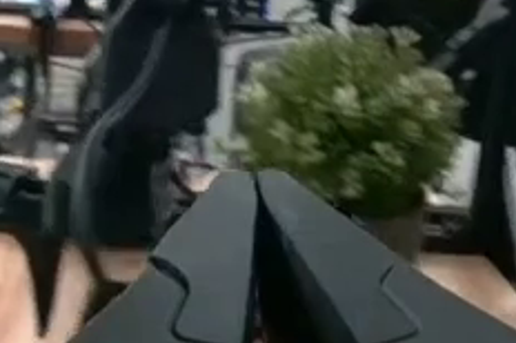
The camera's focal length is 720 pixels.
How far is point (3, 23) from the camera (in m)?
1.679
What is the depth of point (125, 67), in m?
0.401
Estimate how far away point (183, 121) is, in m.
0.413
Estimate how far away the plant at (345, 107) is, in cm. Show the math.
Real size ~ 14.7 cm
Endpoints: (259, 69), (452, 155)
Size in the image = sqrt((452 - 259)**2 + (155 - 69)**2) = 211 px
Distance = focal length * real size / size in the image = 720 * 14.7 / 211 = 50.2 cm
